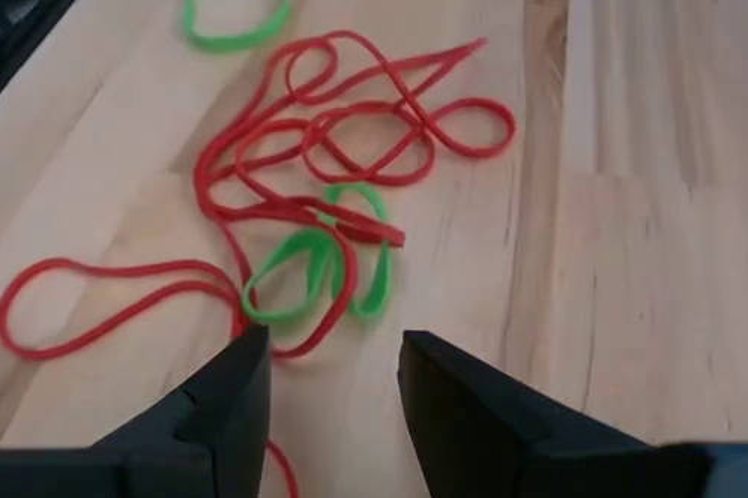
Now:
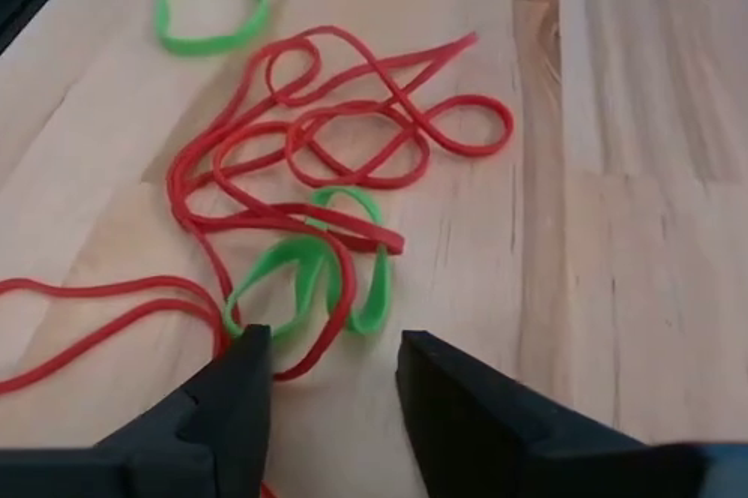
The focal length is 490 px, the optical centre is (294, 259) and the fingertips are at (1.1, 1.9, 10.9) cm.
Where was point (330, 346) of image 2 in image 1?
[332, 329]
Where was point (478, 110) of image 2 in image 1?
[482, 113]
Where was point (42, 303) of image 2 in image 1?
[80, 281]
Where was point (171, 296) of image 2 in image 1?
[195, 278]
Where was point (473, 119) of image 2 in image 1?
[477, 121]
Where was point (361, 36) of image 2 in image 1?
[374, 41]
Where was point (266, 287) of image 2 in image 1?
[280, 273]
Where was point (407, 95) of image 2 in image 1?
[416, 97]
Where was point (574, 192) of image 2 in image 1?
[566, 193]
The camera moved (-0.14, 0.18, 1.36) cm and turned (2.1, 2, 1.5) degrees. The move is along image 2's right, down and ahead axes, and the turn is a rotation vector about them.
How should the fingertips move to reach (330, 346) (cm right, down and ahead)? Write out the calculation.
In image 1: (332, 329)
Lens distortion: small, but the shift is too small to rely on once the turn is undone
Depth by eye ≈ 11.5 cm
Right of the camera = (x - centre x) × depth / focal length = (330 - 294) × 11.5 / 490 = 0.8 cm
Down from the camera = (y - centre y) × depth / focal length = (346 - 259) × 11.5 / 490 = 2.0 cm
From the fingertips = (right, down, depth) - fingertips = (0.8, 2.0, 11.5) - (1.1, 1.9, 10.9) = (-0.3, 0.1, 0.6) cm
If I closed now, would that point be between the fingertips? yes
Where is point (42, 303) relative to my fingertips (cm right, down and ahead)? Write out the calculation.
In image 1: (80, 281)
Lens distortion: small
Corrected for the turn = (80, 281) rotated by (-2.1, -2, -1.5) degrees = (60, 305)
Shift in x = 60 - 42 = 18 px
Pixels from centre = 60 - 294 = -234 px
Depth = (focal length × move right - pixels from centre × move ahead) / shift = (490 × (-0.14) - (-234) × 1.36) / 18 = (-68.6 - (-318.24)) / 18 = 249.64 / 18 = 13.9 cm
Right of the camera = (x - centre x) × depth / focal length = (42 - 294) × 13.9 / 490 = -7.1 cm
Down from the camera = (y - centre y) × depth / focal length = (303 - 259) × 13.9 / 490 = 1.2 cm
From the fingertips = (right, down, depth) - fingertips = (-7.1, 1.2, 13.9) - (1.1, 1.9, 10.9) = (-8.2, -0.7, 3.0) cm
If I closed now, would that point be between the fingertips? no
